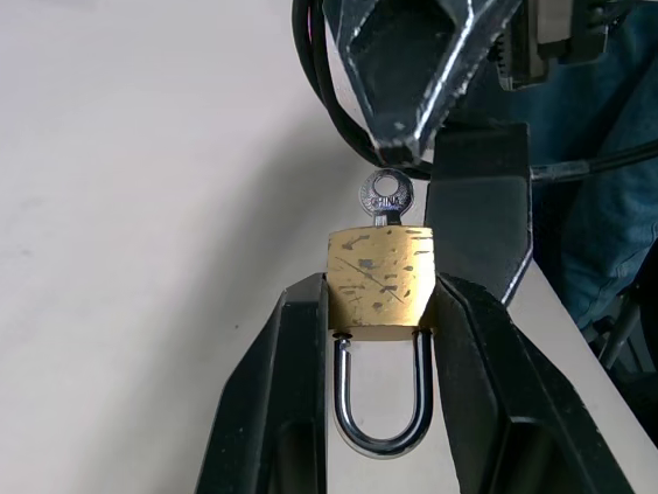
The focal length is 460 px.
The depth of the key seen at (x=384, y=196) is 106 mm.
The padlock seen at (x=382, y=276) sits 92 mm from the camera.
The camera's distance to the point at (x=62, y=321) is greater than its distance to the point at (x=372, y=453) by 110 mm.
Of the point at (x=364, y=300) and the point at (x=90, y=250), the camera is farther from the point at (x=90, y=250).
